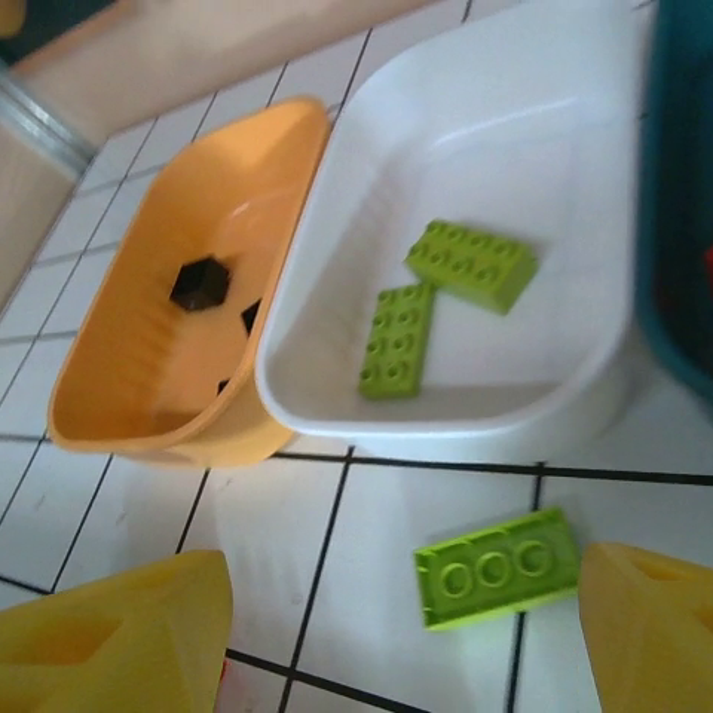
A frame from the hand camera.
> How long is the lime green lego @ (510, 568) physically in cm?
6.4 cm.
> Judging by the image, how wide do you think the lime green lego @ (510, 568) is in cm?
3.2 cm.
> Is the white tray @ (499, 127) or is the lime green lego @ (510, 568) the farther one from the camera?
The white tray.
